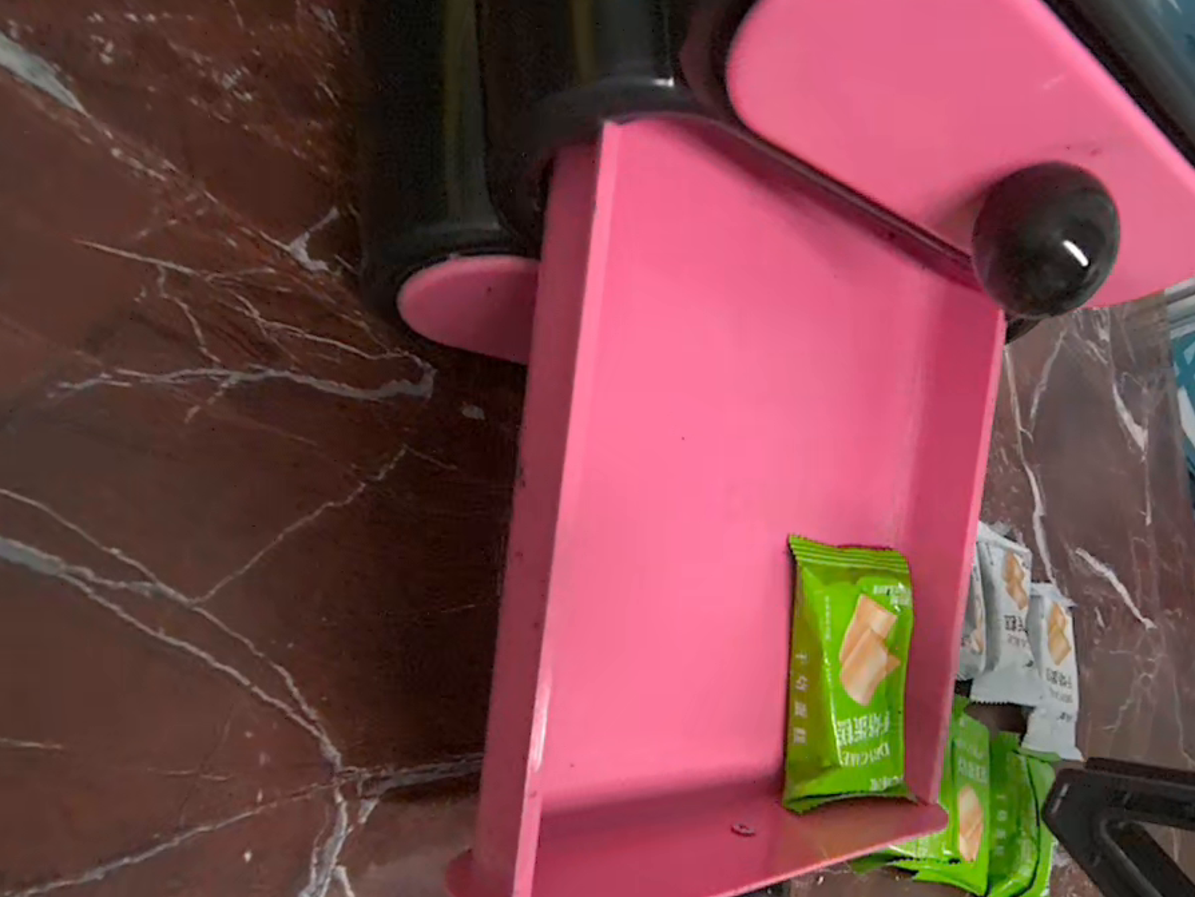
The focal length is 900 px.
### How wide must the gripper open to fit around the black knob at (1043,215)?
1.2 in or so.

